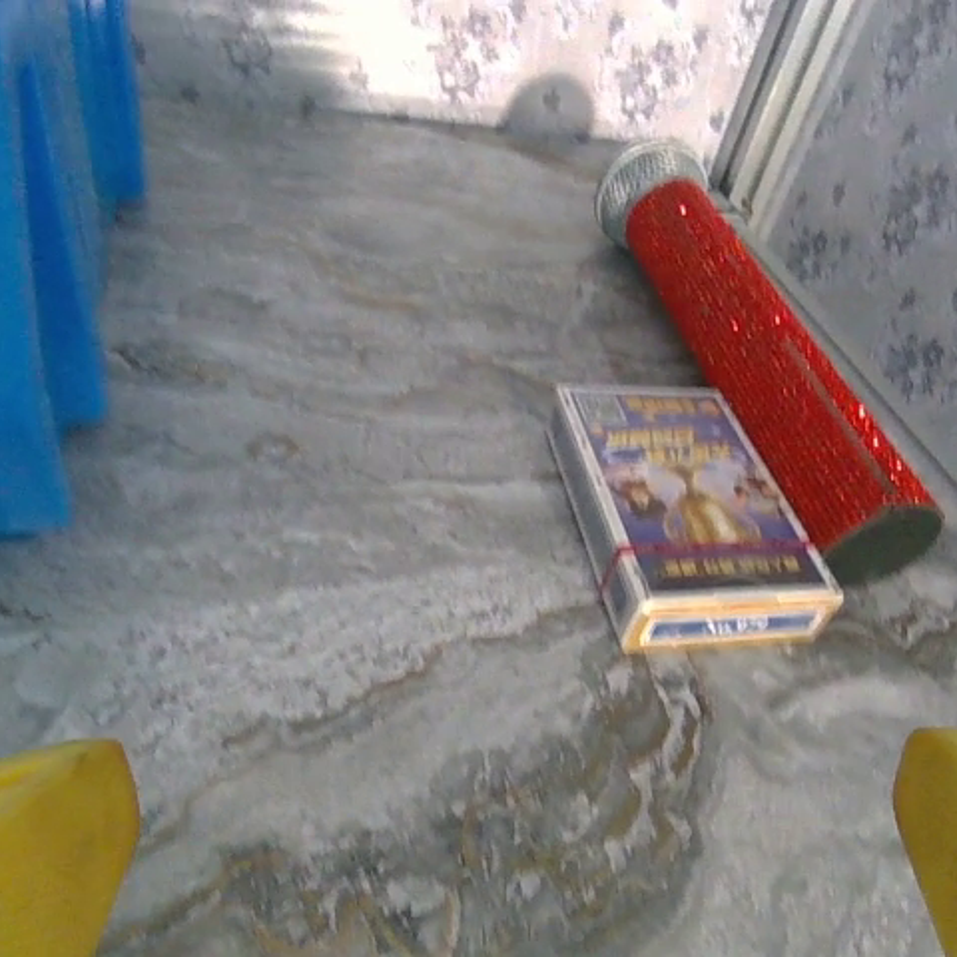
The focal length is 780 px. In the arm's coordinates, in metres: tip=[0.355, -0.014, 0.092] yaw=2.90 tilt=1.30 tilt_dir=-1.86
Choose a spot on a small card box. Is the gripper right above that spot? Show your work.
Small card box: pixel (690, 513)
Where the gripper would land: below the picture
Error right in the picture ≈ 0.060 m
Error up in the picture ≈ 0.112 m
Picture right, in the arm's axes = (cos(yaw), sin(yaw)) = (cos(2.90), sin(2.90)) = (-0.971, 0.239)
Picture up, in the arm's axes = (-sin(yaw), cos(yaw)) = (-0.239, -0.971)
Move = error right × picture right + error up × picture up = 0.060 × (-0.971, 0.239) + 0.112 × (-0.239, -0.971) = (-0.085, -0.094) m
New position = tip + move = (0.355, -0.014) + (-0.085, -0.094) = (0.270, -0.108) m
Distance to move = √((-0.085)² + (-0.094)²) = 0.127 m
Lined up (within 0.02 m)? 0.127 ≥ 0.02, so no
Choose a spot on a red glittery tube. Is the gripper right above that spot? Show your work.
Red glittery tube: pixel (766, 369)
Where the gripper would land: below the picture
Error right in the picture ≈ 0.092 m
Error up in the picture ≈ 0.168 m
Picture right, in the arm's axes = (cos(yaw), sin(yaw)) = (cos(2.90), sin(2.90)) = (-0.971, 0.239)
Picture up, in the arm's axes = (-sin(yaw), cos(yaw)) = (-0.239, -0.971)
Move = error right × picture right + error up × picture up = 0.092 × (-0.971, 0.239) + 0.168 × (-0.239, -0.971) = (-0.129, -0.141) m
New position = tip + move = (0.355, -0.014) + (-0.129, -0.141) = (0.226, -0.155) m
Distance to move = √((-0.129)² + (-0.141)²) = 0.191 m
Lined up (within 0.02 m)? 0.191 ≥ 0.02, so no
